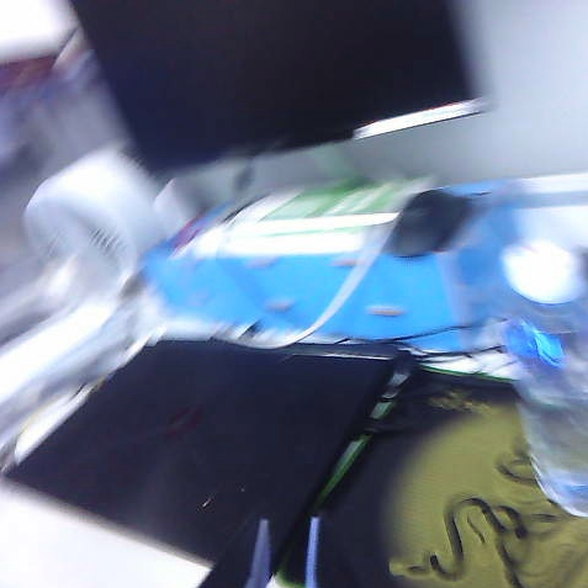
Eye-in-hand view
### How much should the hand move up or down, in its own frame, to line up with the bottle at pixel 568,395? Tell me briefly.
It's 14.2 centimeters down.

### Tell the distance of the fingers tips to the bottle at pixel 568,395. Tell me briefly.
About 27.7 centimeters straight-line.

